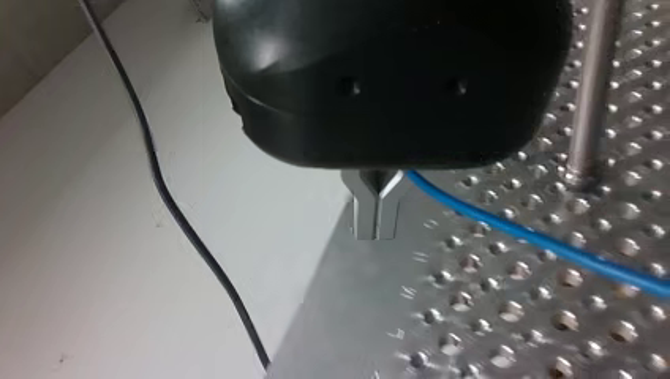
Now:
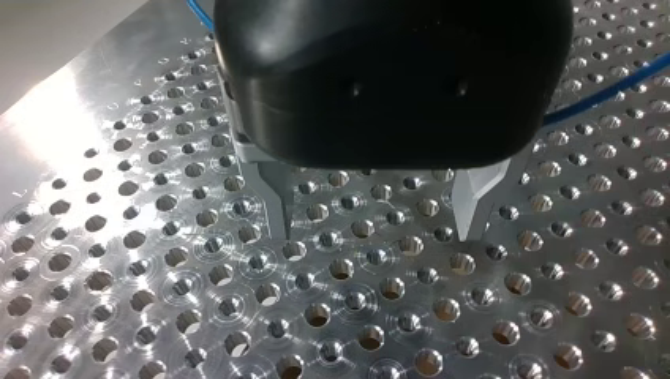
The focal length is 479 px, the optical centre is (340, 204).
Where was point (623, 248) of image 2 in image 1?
out of view
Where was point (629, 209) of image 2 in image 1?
out of view
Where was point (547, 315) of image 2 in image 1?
out of view
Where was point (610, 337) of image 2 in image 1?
out of view
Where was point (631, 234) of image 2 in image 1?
out of view
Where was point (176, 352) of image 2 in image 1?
out of view
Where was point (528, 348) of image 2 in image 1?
out of view
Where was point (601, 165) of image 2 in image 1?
out of view
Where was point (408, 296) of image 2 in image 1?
out of view
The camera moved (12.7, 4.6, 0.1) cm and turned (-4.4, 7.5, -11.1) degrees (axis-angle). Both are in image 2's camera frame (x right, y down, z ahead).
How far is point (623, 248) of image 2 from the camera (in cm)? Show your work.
Match in image 1: out of view, so can't triangulate
Depth ≈ 18.0 cm
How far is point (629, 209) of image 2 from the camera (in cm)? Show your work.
Match in image 1: out of view, so can't triangulate
Depth ≈ 19.1 cm
